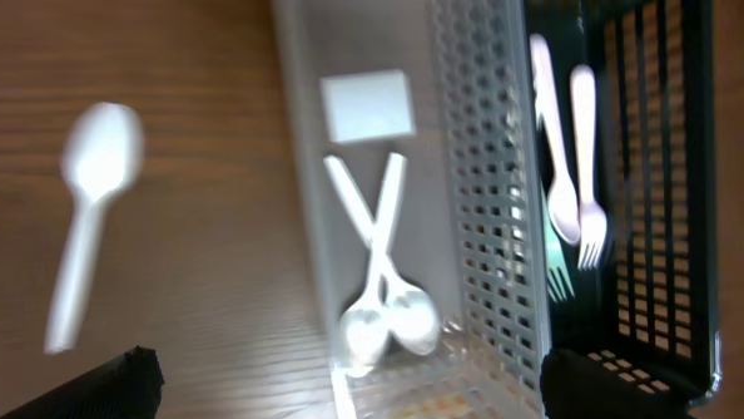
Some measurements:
1. How should I move — left/right, up/down — so the gripper aims at the fork at (584, 83), in millimetres? Reply in plain English.
182mm to the right and 34mm up to line up with the fork at (584, 83).
2. Tell me whether the jaws would still fall short of the fork at (584, 83) once pushed 200mm along their axis. True or false?
true
3. Is the white spoon at (102, 158) leftwards compared to the claw? True or false?
true
4. Is the gripper more to the left than the black basket at (636, 321) is? True or false?
true
